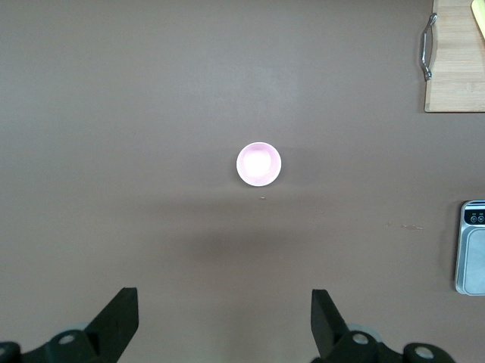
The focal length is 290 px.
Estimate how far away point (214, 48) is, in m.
0.549
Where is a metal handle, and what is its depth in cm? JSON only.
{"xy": [423, 47], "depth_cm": 54.8}
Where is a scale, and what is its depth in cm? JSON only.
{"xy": [473, 249], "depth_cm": 58.3}
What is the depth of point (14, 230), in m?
0.604
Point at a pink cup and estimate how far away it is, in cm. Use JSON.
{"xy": [259, 163], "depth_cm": 57.7}
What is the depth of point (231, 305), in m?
0.635
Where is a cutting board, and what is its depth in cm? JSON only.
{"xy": [455, 67], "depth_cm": 54.9}
